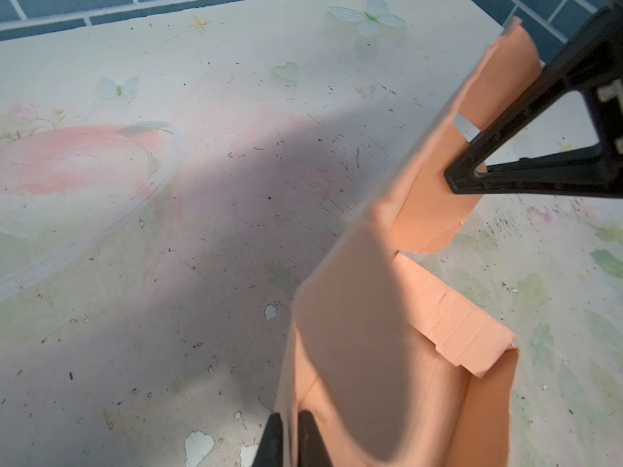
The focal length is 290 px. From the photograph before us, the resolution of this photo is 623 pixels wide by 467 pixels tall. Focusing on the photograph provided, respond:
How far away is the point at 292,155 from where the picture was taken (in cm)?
31.8

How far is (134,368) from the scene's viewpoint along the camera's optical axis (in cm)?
19.5

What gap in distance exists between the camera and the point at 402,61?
17.15 inches

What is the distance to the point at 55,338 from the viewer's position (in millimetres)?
194

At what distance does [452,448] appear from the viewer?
0.659 feet

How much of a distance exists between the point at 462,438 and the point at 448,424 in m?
0.011

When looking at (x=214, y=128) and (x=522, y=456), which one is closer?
(x=522, y=456)

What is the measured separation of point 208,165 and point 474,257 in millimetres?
279

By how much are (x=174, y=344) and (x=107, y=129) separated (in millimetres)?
224

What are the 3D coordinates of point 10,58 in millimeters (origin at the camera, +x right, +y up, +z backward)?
(-338, 184, -312)

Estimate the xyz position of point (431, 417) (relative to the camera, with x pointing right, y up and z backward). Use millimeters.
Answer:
(85, -124, -206)

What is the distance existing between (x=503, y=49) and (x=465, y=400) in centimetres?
20.5

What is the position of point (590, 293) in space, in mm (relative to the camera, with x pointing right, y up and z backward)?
(272, -56, -304)

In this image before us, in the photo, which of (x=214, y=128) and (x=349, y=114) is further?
(x=349, y=114)

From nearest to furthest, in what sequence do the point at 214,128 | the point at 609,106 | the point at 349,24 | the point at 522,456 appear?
the point at 609,106, the point at 522,456, the point at 214,128, the point at 349,24

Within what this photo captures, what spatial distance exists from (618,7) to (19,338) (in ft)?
1.173

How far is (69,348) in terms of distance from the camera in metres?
0.193

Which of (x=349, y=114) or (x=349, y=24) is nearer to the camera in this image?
(x=349, y=114)

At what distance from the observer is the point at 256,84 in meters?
0.362

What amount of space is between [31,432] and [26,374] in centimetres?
3.7

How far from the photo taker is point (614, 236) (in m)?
0.346

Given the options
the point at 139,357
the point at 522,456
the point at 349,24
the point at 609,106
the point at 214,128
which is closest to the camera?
the point at 609,106

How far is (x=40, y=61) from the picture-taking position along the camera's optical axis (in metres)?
0.318
